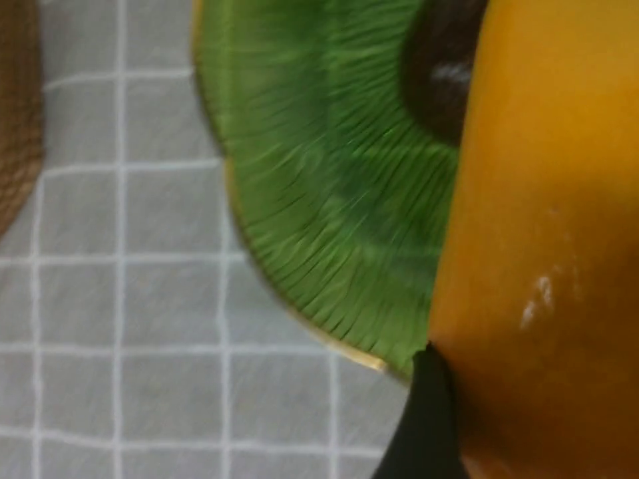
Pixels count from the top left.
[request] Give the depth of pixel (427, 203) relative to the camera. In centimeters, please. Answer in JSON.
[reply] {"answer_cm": 23.0}
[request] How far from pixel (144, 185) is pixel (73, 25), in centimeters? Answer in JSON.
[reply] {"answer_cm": 8.3}
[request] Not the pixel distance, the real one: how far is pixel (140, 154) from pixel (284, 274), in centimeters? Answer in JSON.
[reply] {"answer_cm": 10.2}
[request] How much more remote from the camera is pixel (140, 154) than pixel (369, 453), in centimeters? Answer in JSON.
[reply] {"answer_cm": 3.8}
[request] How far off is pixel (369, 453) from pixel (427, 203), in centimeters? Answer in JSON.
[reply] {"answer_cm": 10.1}
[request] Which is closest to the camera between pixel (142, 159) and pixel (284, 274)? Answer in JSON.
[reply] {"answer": "pixel (284, 274)"}
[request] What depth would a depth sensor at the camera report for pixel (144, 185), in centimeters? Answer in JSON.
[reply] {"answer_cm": 27.4}
